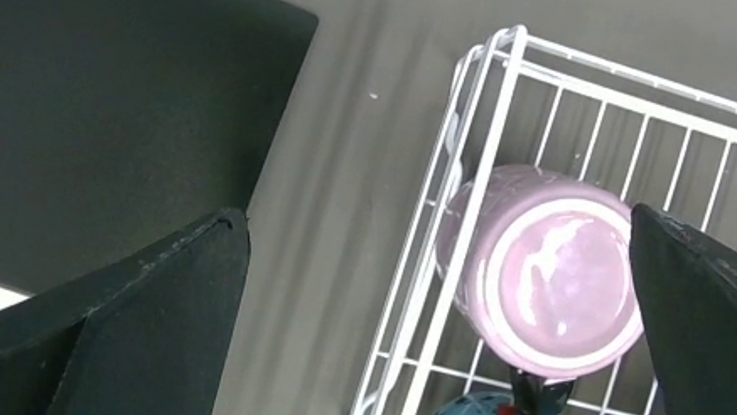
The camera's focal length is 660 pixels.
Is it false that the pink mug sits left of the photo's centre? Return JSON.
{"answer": "yes"}
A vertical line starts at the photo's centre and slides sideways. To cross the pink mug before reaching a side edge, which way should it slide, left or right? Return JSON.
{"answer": "right"}
